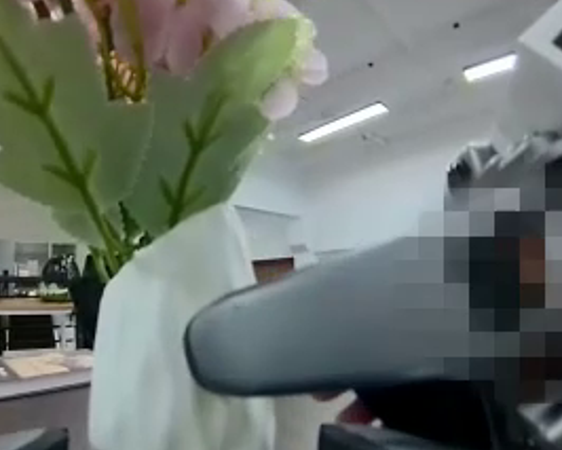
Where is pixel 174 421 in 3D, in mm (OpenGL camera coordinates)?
(-28, -55, -75)

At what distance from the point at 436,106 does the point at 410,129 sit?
61.4 cm

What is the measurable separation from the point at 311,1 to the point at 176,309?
343.2 cm

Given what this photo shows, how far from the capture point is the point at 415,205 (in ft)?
15.256

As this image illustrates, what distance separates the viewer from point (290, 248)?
585.5 cm

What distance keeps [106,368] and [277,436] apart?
0.330 metres

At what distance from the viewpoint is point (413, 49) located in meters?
3.358

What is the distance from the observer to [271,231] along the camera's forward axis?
5.899 metres

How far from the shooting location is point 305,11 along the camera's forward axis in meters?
2.888

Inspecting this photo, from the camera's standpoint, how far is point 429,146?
4597mm

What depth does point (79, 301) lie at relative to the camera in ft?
5.122

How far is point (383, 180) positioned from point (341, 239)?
112.4 cm

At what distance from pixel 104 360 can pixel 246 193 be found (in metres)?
4.784

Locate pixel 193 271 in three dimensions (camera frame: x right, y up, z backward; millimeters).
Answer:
(-24, -13, -86)

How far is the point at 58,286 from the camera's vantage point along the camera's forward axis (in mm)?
2017

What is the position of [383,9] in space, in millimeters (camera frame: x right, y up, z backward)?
(1043, 2027, -2858)

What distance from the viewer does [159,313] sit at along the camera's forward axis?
0.081 metres
